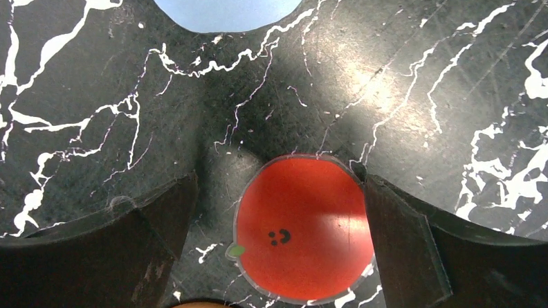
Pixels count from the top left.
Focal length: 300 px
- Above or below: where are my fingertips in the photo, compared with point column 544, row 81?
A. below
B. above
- A
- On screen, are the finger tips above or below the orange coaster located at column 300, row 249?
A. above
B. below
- A
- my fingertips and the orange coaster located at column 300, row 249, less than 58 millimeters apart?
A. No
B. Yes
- B
